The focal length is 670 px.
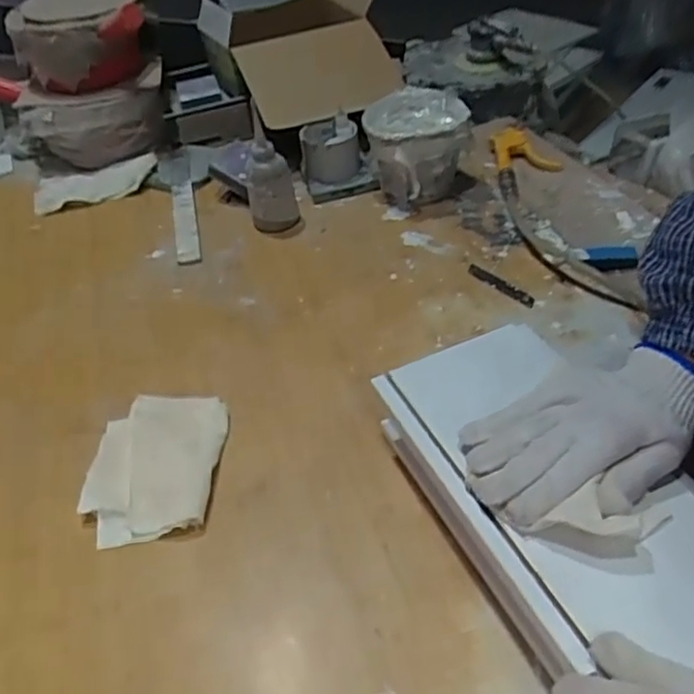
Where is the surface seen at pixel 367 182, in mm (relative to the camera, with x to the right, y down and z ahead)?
(30, -235, 954)

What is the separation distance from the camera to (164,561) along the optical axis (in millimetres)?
549

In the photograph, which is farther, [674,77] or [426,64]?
[674,77]

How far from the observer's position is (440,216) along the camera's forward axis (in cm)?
88.3

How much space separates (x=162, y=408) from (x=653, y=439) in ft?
1.46

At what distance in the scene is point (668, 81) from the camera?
2484 mm

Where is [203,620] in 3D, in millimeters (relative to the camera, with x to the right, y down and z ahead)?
(-108, 206, 503)

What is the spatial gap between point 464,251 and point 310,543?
0.42 m

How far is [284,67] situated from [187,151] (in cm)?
23.0

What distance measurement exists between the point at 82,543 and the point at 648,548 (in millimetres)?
443

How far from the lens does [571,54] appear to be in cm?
210.4

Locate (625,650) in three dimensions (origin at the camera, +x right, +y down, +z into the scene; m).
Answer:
(0.154, 0.167, 0.367)

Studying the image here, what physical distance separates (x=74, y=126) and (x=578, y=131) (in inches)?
75.06

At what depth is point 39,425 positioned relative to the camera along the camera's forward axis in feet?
2.22

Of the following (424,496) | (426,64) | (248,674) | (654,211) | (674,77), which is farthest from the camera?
(674,77)

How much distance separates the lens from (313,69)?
3.975 feet

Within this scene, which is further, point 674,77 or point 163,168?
point 674,77

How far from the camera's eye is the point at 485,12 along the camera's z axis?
2.17 metres

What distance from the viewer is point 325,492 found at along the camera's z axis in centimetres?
58.7

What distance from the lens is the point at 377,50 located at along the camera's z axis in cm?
129.4

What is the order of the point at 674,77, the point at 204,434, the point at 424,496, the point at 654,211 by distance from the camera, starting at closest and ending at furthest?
the point at 424,496
the point at 204,434
the point at 654,211
the point at 674,77

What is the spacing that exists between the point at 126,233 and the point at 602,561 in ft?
2.47

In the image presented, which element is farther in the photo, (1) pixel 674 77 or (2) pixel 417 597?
(1) pixel 674 77
